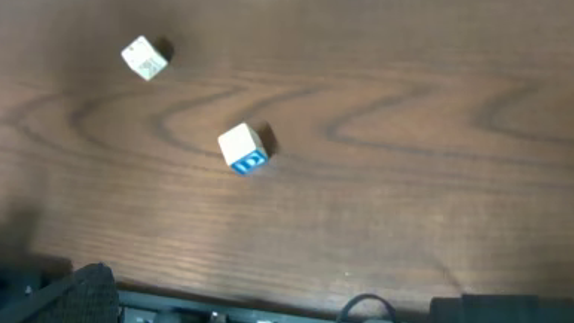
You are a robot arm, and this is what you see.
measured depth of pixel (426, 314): 0.366 metres
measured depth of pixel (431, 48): 0.437 metres
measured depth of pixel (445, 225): 0.381 metres
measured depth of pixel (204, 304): 0.429 metres
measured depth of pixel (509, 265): 0.354 metres
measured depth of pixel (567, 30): 0.393 metres
